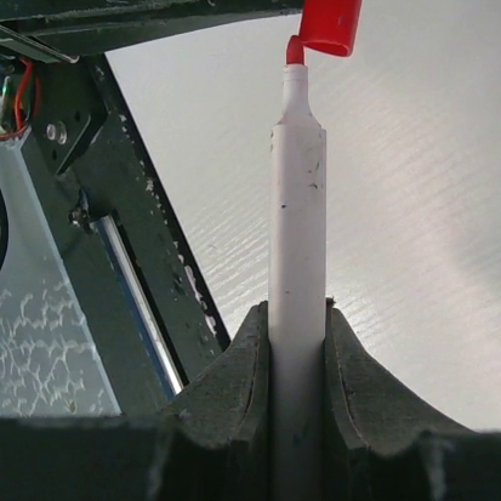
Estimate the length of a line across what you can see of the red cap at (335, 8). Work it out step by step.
True size ≈ 1.1 cm
Edges: (306, 3), (359, 12)
Apparent size = sqrt((359 - 306)^2 + (12 - 3)^2) = 54 px
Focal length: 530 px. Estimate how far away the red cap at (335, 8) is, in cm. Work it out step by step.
Depth = focal length * true size / apparent size = 530 * 1.1 / 54 = 10.8 cm
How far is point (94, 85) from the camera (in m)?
0.299
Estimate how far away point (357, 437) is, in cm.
6.3
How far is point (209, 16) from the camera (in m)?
0.118
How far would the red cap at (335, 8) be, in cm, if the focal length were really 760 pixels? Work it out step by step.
Depth = focal length * true size / apparent size = 760 * 1.1 / 54 = 15.5 cm
